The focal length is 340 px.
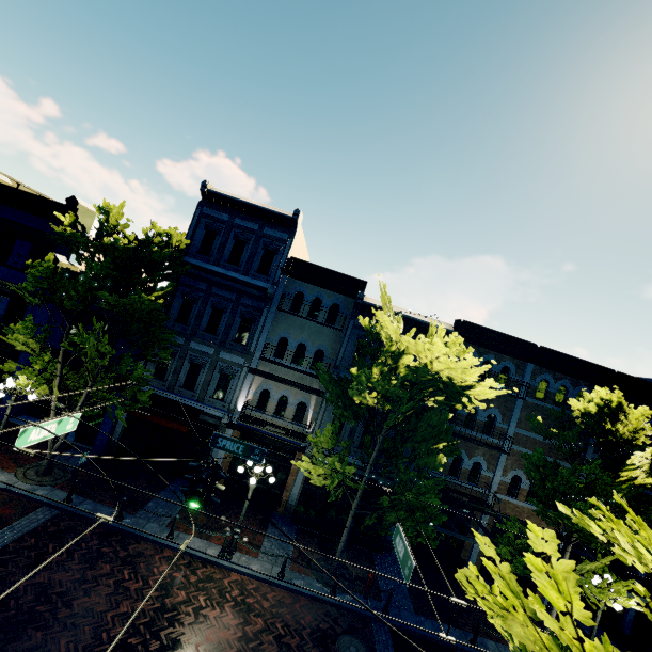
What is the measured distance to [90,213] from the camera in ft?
58.4

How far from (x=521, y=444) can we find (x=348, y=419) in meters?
10.1

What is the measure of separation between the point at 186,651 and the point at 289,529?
23.1 ft

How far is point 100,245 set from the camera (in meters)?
13.2

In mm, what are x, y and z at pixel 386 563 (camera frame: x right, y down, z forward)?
(2756, 10782, 15481)

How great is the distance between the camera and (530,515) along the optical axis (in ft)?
55.2

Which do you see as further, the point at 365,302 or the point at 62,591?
the point at 365,302

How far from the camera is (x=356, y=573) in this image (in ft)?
46.4

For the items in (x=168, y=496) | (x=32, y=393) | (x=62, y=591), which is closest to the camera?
(x=62, y=591)

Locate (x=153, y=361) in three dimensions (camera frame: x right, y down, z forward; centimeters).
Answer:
(-785, 160, 1562)

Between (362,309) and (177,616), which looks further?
(362,309)

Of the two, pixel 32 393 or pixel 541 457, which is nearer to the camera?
pixel 32 393

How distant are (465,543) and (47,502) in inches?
708

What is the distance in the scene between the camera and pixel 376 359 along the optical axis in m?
13.1

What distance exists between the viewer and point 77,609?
910 centimetres

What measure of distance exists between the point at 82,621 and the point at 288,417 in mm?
9956

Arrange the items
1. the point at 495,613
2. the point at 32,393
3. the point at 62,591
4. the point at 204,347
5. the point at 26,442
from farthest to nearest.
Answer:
the point at 204,347
the point at 32,393
the point at 62,591
the point at 26,442
the point at 495,613

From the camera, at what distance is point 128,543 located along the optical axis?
469 inches

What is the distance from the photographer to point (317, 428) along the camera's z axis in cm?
1692

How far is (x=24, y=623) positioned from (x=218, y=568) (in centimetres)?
531

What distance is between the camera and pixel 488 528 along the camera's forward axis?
16.8 meters

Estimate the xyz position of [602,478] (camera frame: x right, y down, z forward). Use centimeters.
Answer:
(907, 501, 1111)

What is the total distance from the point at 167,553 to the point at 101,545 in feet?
6.79
